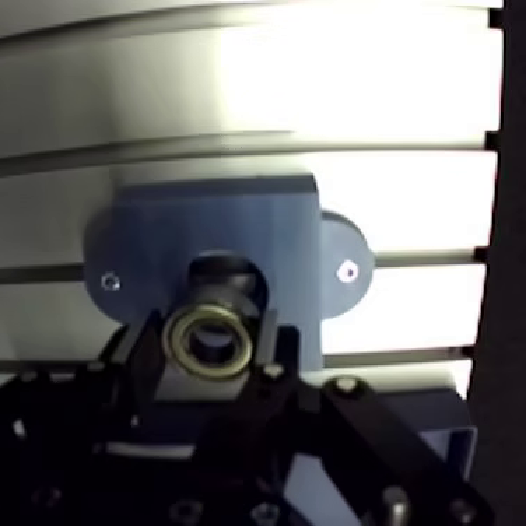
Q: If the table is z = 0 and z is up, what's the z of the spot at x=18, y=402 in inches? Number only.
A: 4.2
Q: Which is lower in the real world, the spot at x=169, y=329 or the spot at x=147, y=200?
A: spot at x=147, y=200
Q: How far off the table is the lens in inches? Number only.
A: 7.9
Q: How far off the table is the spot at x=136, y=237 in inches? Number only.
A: 0.9
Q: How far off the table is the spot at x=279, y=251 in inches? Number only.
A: 0.9
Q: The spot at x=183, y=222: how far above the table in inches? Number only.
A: 0.9
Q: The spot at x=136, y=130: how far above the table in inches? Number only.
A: 0.0
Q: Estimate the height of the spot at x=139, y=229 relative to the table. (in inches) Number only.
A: 0.9
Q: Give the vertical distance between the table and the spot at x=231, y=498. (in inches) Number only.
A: 5.6
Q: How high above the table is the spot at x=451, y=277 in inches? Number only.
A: 0.0
